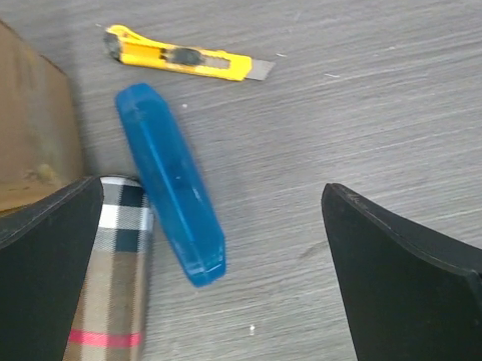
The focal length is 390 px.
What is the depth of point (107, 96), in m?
0.345
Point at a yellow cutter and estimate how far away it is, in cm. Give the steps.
Position in the image: (131, 49)
Edges: (104, 39), (263, 79)
Size in pixels = sqrt((263 - 104)**2 + (79 - 39)**2) = 164 px
True size ~ 14.4 cm
Distance = focal length * true size / size in pixels = 390 * 14.4 / 164 = 34.2 cm
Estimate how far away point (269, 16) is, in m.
0.353
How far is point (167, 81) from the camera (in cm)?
34.6
